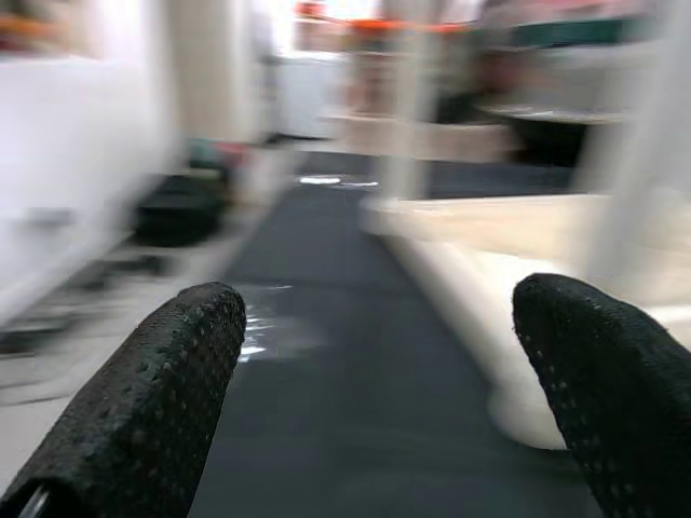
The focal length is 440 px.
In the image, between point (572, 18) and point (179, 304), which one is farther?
point (572, 18)

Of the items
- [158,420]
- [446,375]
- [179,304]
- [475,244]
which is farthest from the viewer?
[475,244]

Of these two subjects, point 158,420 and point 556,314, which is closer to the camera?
point 158,420

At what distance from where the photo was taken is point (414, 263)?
0.45 metres

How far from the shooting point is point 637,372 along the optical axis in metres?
0.06

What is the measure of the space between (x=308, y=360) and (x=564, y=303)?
9.75 inches

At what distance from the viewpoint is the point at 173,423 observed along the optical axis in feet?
0.21

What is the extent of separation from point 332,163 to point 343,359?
1.812 ft

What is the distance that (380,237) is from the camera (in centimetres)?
50.8

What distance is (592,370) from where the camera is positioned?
0.239 ft

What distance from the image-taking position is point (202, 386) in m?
0.07

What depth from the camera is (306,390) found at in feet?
0.93

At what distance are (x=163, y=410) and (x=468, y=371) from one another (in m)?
0.28

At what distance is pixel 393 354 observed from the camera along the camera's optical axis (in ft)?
1.06

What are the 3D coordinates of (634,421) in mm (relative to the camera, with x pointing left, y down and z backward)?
(-42, 24, -64)

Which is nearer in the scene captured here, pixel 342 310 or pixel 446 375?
pixel 446 375

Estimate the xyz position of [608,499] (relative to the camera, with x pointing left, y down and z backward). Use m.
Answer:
(-0.041, 0.038, -0.068)

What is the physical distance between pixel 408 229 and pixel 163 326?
0.45 m

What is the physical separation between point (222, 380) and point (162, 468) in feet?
0.08

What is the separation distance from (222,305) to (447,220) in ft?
1.40

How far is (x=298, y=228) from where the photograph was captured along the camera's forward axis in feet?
1.73

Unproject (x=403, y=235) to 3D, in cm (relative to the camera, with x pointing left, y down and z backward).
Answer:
(-6.3, -2.5, -51.4)

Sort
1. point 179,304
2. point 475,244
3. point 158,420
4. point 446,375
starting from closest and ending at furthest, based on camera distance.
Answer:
1. point 158,420
2. point 179,304
3. point 446,375
4. point 475,244
